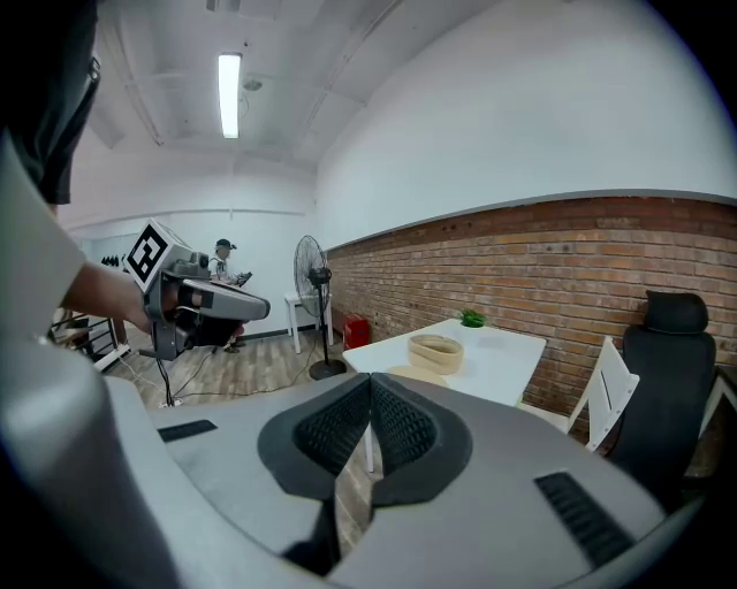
- The spot at pixel column 509, row 316: more than 0.4 metres from the lens or not?
= Yes.
- The spot at pixel column 232, row 358: more than 4 metres from the lens or not?
= No.
- The spot at pixel column 442, row 288: more than 3 metres from the lens or not?
= No.
- The spot at pixel column 470, row 379: more than 0.3 metres from the lens or not?
= Yes.
- The spot at pixel column 412, row 267: more than 0.6 metres from the lens or not?
= Yes.
- The spot at pixel column 294, row 414: more than 0.031 metres from the lens or not?
= Yes.
- Length of the straight line joining the spot at pixel column 294, row 414 and the spot at pixel column 442, row 288? [m] Number only.
= 1.27
- the camera and the spot at pixel column 238, row 231 less than 1.4 metres apart?
= No.
